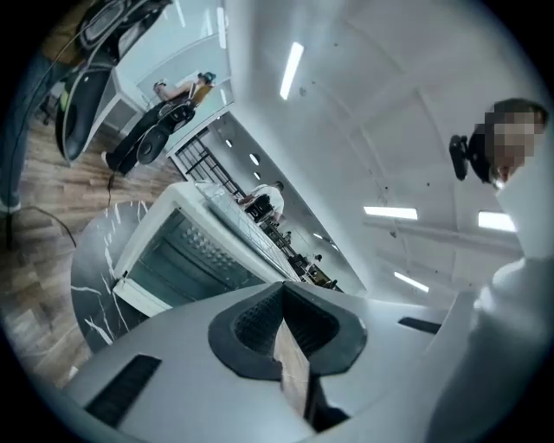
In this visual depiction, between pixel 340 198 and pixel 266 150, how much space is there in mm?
2556

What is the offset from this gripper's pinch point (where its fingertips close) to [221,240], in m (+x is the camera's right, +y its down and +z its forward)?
(-0.104, -0.018, 0.091)

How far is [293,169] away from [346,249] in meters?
3.11

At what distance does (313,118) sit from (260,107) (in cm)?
158.3

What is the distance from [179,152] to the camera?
2827 mm

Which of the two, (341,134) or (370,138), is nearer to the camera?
(370,138)

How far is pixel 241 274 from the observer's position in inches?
19.03

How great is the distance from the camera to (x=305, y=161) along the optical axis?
3463mm

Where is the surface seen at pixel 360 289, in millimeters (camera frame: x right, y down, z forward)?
(3439, 2998, 4668)

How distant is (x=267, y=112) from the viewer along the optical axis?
10.093ft

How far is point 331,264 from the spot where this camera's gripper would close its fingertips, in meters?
5.24

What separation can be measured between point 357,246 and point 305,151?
3.58m

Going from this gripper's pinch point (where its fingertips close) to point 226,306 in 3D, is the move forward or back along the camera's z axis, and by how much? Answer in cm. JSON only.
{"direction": "back", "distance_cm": 4.4}

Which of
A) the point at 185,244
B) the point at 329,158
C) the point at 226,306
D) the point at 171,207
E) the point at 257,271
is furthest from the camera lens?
the point at 329,158

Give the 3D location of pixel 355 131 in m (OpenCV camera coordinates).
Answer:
(1.675, -1.969, 2.338)

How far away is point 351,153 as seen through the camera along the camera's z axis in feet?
8.92

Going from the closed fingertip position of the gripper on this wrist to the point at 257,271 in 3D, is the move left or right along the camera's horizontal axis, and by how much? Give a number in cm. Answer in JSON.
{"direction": "left", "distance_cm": 5.2}

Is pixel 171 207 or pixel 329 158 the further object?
pixel 329 158

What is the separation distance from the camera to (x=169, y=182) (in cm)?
206.2

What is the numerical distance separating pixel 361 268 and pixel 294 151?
4.67 m

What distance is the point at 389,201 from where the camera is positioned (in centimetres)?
273.3

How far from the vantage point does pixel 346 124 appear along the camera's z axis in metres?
2.37

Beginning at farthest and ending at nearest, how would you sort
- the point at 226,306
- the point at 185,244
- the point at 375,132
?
the point at 375,132 > the point at 185,244 > the point at 226,306

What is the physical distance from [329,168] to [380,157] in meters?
1.34

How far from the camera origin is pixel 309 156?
11.143 feet

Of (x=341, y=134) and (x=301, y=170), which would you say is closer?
(x=341, y=134)

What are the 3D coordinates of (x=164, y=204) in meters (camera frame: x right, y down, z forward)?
(-0.171, -0.022, 0.155)
